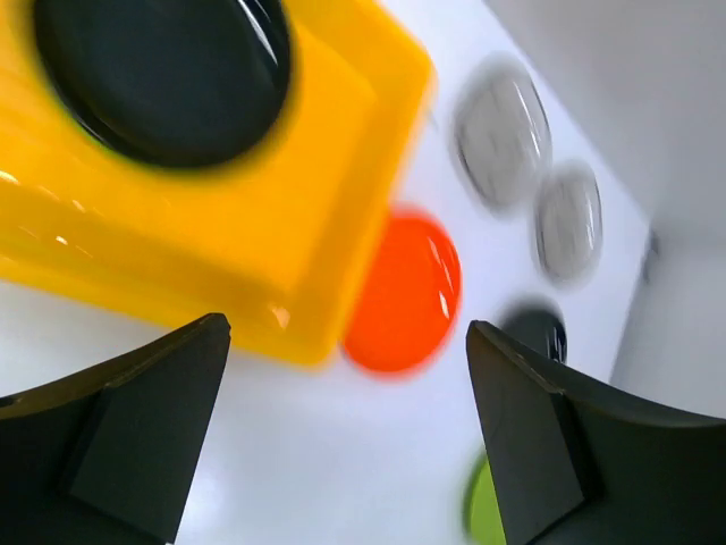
Determine the left-right offset of the plastic bin at (284, 216) from the fingertips. [millimetres] Answer: left 54
Quick one: is the black plate at (165, 74) leftward of the tool tip? Write 1 for yes and 0 for no. Answer: 1
Under 100 millimeters from my fingertips to the orange plate at (408, 295)? Write 1 for yes and 0 for no. Answer: 0
how much further forward from the jaw tips to the black plate at (165, 74)
[millimetres] Answer: 164
what is distance of the plastic bin at (284, 216) to the camera
[millimetres] Answer: 333
